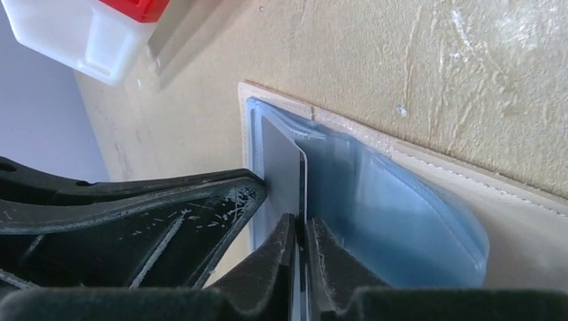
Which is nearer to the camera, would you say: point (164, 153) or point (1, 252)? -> point (1, 252)
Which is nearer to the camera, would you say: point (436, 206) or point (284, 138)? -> point (436, 206)
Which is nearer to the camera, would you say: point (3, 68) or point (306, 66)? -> point (306, 66)
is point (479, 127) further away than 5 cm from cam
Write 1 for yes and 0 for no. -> 1
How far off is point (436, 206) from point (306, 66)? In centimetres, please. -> 7.2 cm
